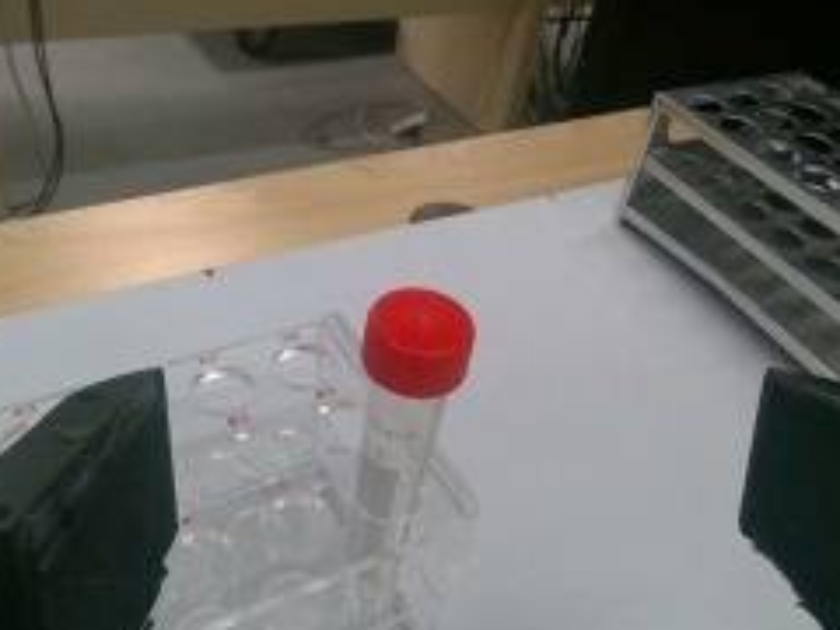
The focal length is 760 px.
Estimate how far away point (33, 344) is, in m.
0.306
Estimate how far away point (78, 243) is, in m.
0.390
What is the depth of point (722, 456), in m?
0.305
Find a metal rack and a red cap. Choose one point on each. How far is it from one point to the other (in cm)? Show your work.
Metal rack: at (810, 208), depth ≈ 31.2 cm
Red cap: at (421, 323), depth ≈ 14.4 cm
Offset in the image plane ≈ 18.2 cm
Depth offset = 31.2 − 14.4 = 16.8 cm
Straight-line distance = √(offset in the image plane² + depth offset²) = √(18.2² + 16.8²) = 24.8 cm
